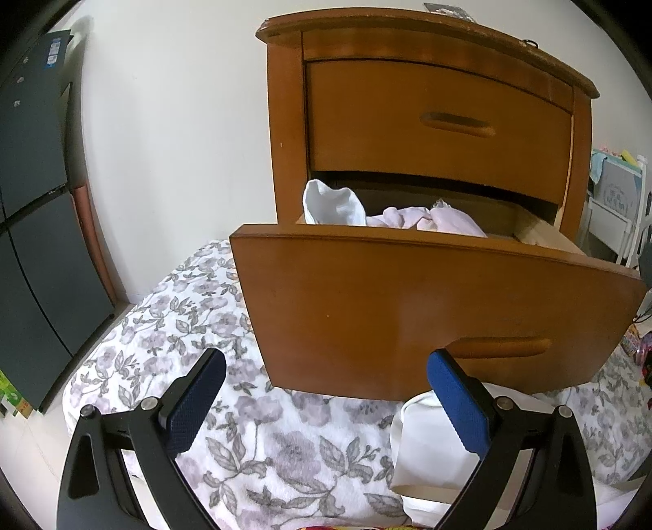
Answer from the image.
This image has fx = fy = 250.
Input: Where along the depth axis is the floral blanket @ (183, 318), counting from the camera?
Output: roughly 0.467m
Input: Please verify whether the lens is less than 0.2m from the spot at pixel (299, 131). Answer yes or no.
Output: no
Input: Estimate the distance between the camera and the spot at pixel (246, 89).
Output: roughly 0.551m
Input: Tell me if the spot at pixel (324, 208) is farther away than the spot at pixel (408, 256). Answer yes or no.
Output: yes
Input: Depth-wise, how much farther is the spot at pixel (236, 360) than the spot at pixel (487, 272)?
Output: roughly 0.263m
Input: How much distance lies between the spot at pixel (408, 256) and the floral blanket @ (183, 318), point to point?
Output: roughly 0.497m
Input: Distance between the spot at pixel (299, 131) and the spot at pixel (236, 360) please
Output: roughly 0.351m
Input: Find the depth of the spot at pixel (531, 204).
Output: roughly 0.317m
